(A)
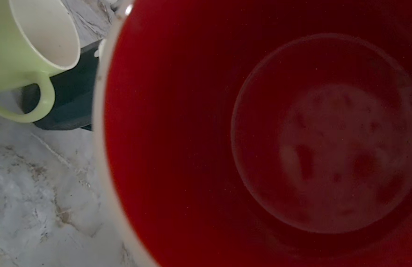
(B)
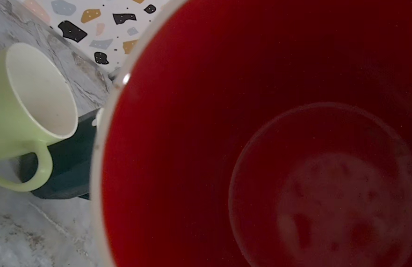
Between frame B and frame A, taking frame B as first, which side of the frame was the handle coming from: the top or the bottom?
the bottom
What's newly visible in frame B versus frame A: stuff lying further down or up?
up
